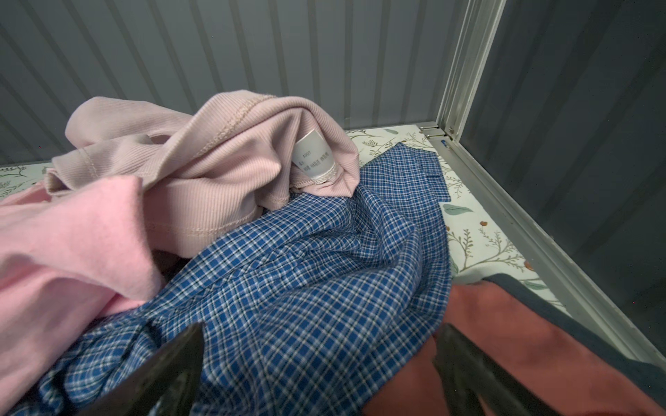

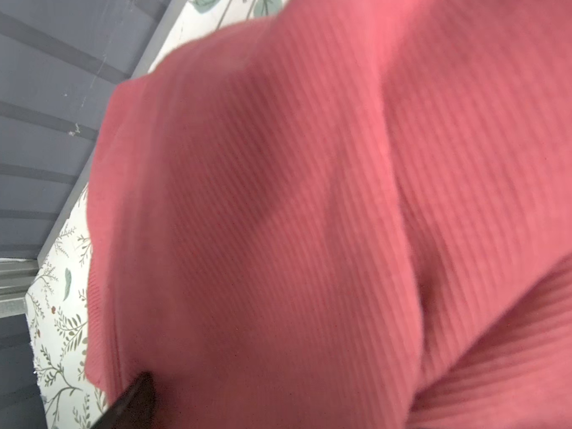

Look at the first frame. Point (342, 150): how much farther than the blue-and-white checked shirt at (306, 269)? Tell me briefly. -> The extra depth of point (342, 150) over the blue-and-white checked shirt at (306, 269) is 2.7 centimetres.
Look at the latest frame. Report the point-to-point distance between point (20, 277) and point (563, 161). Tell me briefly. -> Point (20, 277) and point (563, 161) sit about 43.4 centimetres from each other.
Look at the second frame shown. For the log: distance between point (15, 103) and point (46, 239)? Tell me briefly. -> Point (15, 103) and point (46, 239) sit about 16.7 centimetres from each other.
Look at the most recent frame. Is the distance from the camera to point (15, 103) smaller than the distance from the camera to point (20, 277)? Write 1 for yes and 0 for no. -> 1
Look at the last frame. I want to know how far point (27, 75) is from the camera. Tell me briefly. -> The estimated depth of point (27, 75) from the camera is 18.1 centimetres.
